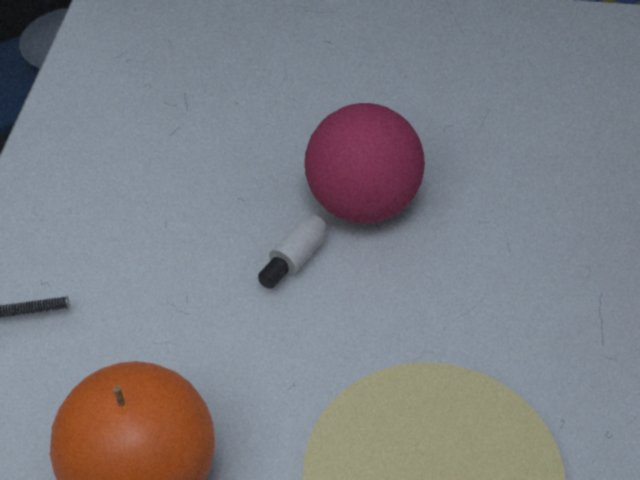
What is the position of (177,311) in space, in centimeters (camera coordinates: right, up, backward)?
(-6.5, -3.2, -46.5)

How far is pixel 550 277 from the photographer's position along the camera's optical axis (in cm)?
47.5

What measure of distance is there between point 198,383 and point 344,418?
0.07 metres

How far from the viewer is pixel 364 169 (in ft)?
1.50

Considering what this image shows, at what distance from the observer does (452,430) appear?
420 mm

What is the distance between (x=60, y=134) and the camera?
54.0 cm

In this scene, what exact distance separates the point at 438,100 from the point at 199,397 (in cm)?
24.0

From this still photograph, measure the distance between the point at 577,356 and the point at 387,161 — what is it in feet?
0.39

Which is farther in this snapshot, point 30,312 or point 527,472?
point 30,312

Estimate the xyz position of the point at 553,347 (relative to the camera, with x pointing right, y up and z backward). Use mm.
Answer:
(103, -47, -450)

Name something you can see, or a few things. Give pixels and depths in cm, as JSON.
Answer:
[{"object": "plug", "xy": [293, 250], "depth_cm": 46.9}]

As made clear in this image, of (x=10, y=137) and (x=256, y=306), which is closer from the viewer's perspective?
(x=256, y=306)

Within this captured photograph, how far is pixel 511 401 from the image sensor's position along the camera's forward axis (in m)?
0.43

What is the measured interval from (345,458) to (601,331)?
0.431 feet

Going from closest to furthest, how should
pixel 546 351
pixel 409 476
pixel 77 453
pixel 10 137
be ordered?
pixel 77 453 → pixel 409 476 → pixel 546 351 → pixel 10 137

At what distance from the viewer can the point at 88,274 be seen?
480 millimetres

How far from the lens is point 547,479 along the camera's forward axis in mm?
405

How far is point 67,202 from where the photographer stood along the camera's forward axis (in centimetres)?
50.9
